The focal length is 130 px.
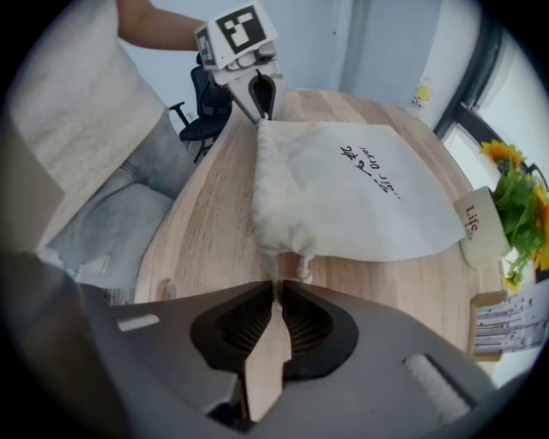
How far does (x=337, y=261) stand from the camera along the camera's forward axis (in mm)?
108

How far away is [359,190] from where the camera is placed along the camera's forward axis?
125 millimetres

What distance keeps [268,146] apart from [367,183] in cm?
13.7

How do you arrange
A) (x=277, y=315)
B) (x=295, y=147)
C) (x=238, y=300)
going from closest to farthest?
(x=238, y=300)
(x=277, y=315)
(x=295, y=147)

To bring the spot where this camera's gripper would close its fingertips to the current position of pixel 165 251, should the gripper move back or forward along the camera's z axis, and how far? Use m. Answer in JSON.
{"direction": "forward", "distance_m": 0.020}

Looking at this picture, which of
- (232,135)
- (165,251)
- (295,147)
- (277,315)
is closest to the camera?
(277,315)

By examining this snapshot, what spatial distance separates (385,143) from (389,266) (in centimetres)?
21.6

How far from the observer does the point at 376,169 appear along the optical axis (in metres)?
0.148

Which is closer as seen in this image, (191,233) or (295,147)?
(191,233)

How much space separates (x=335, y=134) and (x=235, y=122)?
21.2cm

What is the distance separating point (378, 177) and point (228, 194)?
19.5cm

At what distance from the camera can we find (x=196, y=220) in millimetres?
141

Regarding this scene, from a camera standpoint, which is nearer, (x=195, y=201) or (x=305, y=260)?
(x=305, y=260)

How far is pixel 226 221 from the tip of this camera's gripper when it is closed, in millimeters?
74

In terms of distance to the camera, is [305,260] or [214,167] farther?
[214,167]

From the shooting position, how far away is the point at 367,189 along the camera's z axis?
4.92 inches

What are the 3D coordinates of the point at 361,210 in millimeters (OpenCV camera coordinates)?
(85, -6, 116)

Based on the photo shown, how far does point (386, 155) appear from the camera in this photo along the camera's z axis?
160mm

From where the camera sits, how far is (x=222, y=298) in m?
0.066

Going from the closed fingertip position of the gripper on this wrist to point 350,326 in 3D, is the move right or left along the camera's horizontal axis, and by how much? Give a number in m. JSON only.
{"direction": "right", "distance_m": 0.040}

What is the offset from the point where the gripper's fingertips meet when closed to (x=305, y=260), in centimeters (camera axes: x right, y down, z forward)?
(3.3, -1.4, 0.4)

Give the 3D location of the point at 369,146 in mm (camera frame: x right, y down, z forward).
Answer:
(153, -117, 171)

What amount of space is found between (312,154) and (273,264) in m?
0.141

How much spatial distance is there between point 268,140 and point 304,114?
0.488 feet

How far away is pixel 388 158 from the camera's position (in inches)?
6.19

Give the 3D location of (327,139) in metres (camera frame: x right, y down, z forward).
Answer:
(0.080, -0.122, 0.179)

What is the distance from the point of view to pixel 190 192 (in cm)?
16.1
